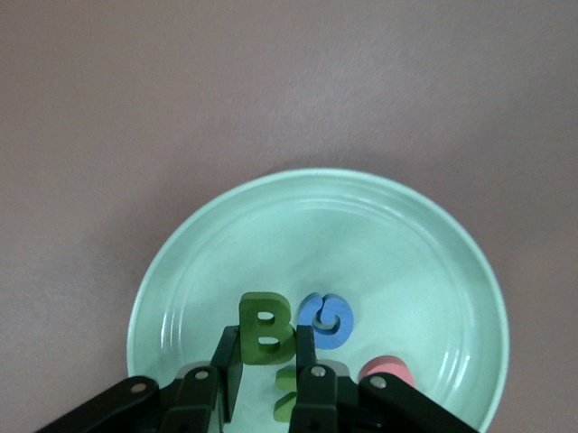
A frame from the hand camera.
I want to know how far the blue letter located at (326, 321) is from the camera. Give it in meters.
About 0.194 meters from the camera.
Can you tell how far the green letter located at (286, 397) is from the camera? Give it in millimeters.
Looks like 204 millimeters.
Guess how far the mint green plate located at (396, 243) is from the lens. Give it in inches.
7.6 inches.
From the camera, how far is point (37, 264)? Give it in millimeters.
198 millimeters or so.
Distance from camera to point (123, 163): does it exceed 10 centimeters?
Yep
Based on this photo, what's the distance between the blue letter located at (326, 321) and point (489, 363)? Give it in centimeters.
Roughly 8.9 centimeters.
